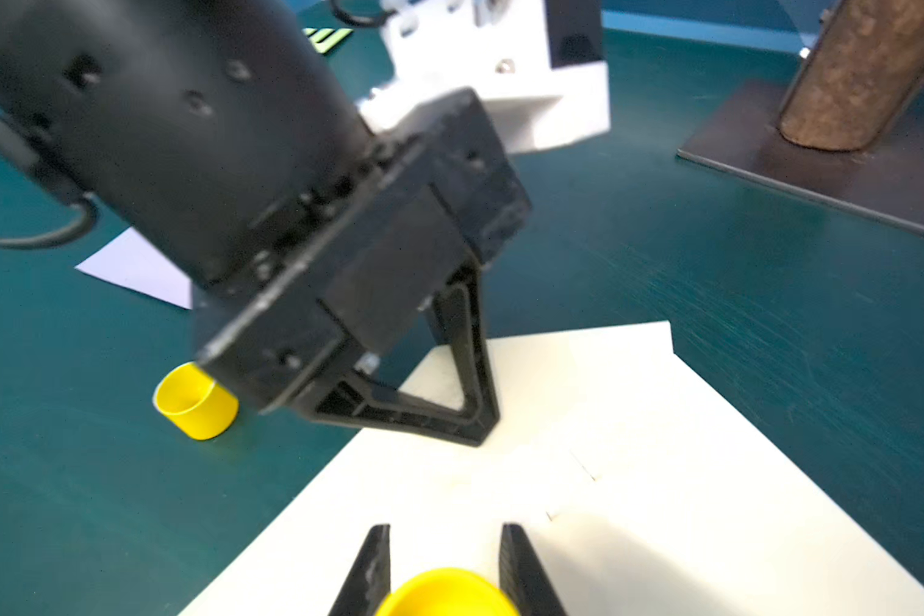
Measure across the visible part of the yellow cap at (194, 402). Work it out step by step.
Real span ≈ 3.8 cm
Endpoints: (163, 378), (227, 428)
Span in pixels = √((227 − 163)² + (428 − 378)²) = 81 px
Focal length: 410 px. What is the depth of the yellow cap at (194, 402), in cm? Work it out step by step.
Depth = focal length × real span ÷ span in pixels = 410 × 3.8 ÷ 81 = 19.2 cm
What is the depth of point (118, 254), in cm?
29.5
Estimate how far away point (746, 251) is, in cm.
24.8
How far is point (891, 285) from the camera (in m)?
0.22
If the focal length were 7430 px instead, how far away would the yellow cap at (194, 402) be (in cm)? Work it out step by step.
Depth = focal length × real span ÷ span in pixels = 7430 × 3.8 ÷ 81 = 348.6 cm
